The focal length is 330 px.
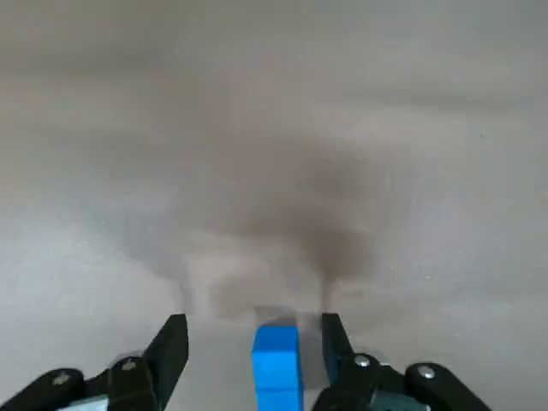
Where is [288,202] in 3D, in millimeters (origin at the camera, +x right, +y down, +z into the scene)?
(6, -2, 146)

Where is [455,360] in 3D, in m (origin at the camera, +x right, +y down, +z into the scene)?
(0.084, 0.072, 0.153)

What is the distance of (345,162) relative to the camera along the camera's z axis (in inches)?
5.46

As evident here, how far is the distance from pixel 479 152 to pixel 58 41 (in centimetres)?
18.2

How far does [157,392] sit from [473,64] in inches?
6.43

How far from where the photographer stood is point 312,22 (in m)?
0.128

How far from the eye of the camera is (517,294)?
142 millimetres

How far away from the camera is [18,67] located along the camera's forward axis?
0.481 feet

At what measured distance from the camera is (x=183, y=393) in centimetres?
17.7

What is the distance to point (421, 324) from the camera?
151 millimetres

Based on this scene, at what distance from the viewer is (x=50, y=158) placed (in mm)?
155

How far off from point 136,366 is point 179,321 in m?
0.035

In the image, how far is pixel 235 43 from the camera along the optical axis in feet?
0.438

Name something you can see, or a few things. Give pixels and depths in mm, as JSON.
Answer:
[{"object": "blue cube", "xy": [276, 354], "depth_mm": 139}]

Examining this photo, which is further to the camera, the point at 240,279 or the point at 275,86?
the point at 240,279

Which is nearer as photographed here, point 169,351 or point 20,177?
point 169,351

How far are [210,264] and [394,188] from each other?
9.0 cm
